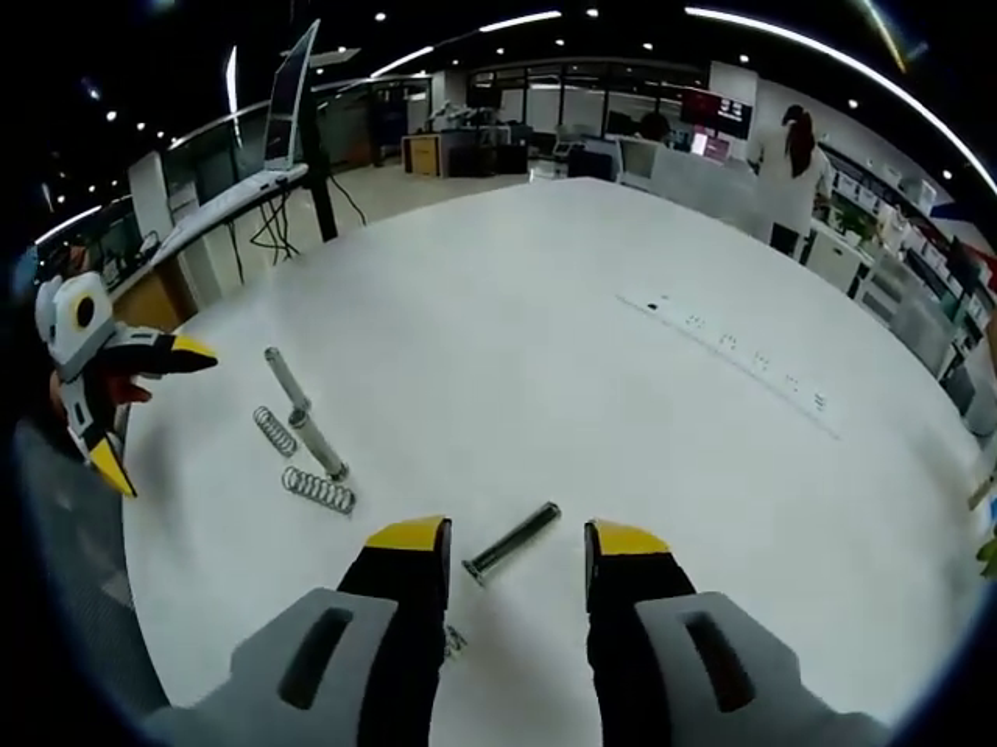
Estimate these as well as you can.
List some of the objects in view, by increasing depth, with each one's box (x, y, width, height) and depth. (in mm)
1. metal spring: [444, 624, 23, 36], 122 mm
2. metal bolt: [288, 409, 61, 73], 145 mm
3. metal bolt: [463, 501, 98, 86], 160 mm
4. metal spring: [282, 467, 73, 48], 175 mm
5. metal bolt: [265, 347, 45, 65], 182 mm
6. metal spring: [252, 406, 46, 52], 201 mm
7. computer monitor: [606, 110, 31, 25], 3582 mm
8. wooden cabinet: [403, 135, 39, 42], 4135 mm

